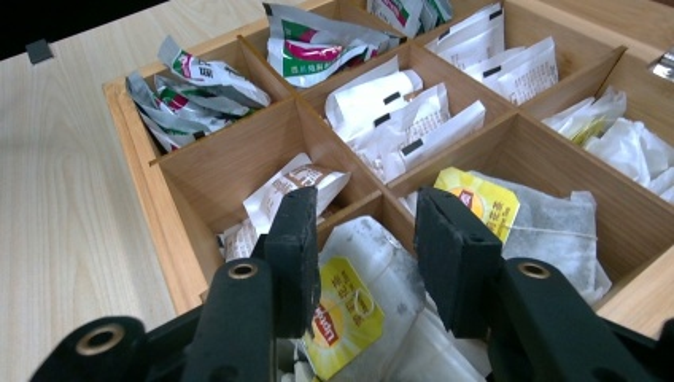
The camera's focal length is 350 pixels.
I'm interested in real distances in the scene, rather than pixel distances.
What's the distance between the spot at pixel (660, 220) and the spot at pixel (320, 193)? -> approximately 118 mm
From this vantage point, how far off is the spot at pixel (519, 58)? -> approximately 176 mm
Estimate how far from the lens the spot at pixel (70, 174) is. -> approximately 256 mm
What's the depth of the spot at pixel (660, 220) in this frame? -> approximately 114 mm
